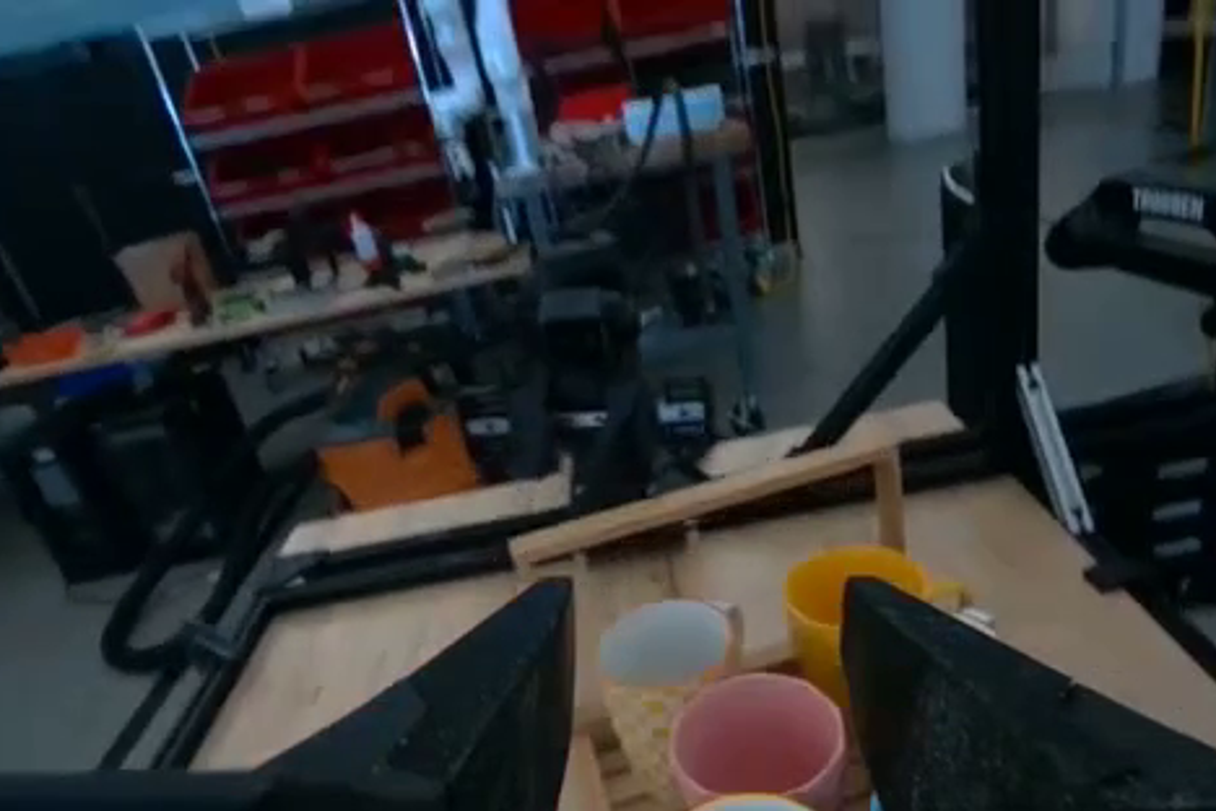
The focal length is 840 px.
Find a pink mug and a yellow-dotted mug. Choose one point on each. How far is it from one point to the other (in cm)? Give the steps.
Pink mug: pixel (760, 742), depth ≈ 47.6 cm
Yellow-dotted mug: pixel (674, 640), depth ≈ 52.1 cm
Difference across the image ≈ 6.8 cm
Depth difference = 52.1 - 47.6 = 4.5 cm
Distance = √(difference across the image² + depth difference²) = √(6.8² + 4.5²) = 8.2 cm
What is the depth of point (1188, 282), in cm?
82.2
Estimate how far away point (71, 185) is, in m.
4.304
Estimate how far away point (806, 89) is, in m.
5.295
